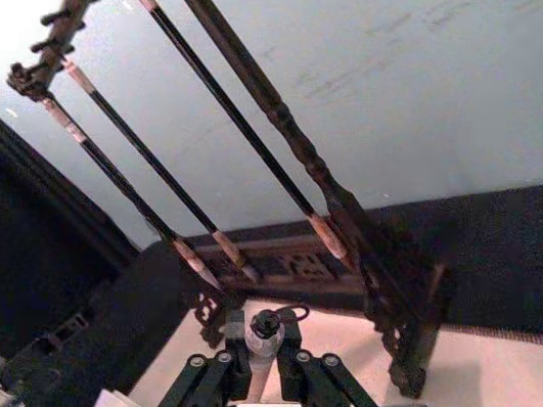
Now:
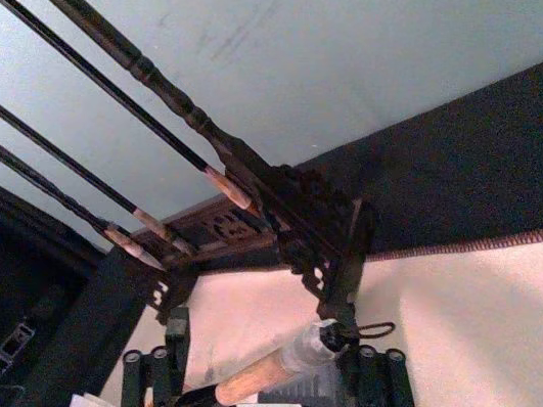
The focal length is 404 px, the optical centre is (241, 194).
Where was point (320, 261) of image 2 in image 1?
[400, 321]
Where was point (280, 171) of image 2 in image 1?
[379, 228]
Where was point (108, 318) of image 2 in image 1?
[142, 318]
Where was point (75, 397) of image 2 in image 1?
[104, 392]
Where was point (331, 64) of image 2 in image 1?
[428, 125]
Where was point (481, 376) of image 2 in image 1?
out of view
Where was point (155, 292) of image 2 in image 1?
[204, 308]
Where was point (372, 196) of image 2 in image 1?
[452, 264]
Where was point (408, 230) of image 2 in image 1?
[491, 308]
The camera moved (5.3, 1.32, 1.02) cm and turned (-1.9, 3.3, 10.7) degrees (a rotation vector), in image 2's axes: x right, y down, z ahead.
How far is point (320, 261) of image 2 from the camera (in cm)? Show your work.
Same point in image 1: (400, 321)
Lens distortion: small
Corrected for the turn = (400, 321) rotated by (1.9, -3.3, -10.7) degrees = (391, 275)
Parallax in x = 391 - 320 = 71 px
Pixels from centre = 391 - 241 = 150 px
Depth = (focal length * move right - pixels from centre * move ahead) / parallax = (404 * 5.3 - 150 * 1.02) / 71 = (2141.2 - 153) / 71 = 1988.2 / 71 = 28.0 cm
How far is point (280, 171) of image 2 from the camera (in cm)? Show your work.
Same point in image 1: (379, 228)
Lens distortion: small
Corrected for the turn = (379, 228) rotated by (1.9, -3.3, -10.7) degrees = (356, 191)
Parallax in x = 356 - 280 = 76 px
Pixels from centre = 356 - 241 = 115 px
Depth = (focal length * move right - pixels from centre * move ahead) / parallax = (404 * 5.3 - 115 * 1.02) / 76 = (2141.2 - 117.3) / 76 = 2023.9 / 76 = 26.6 cm
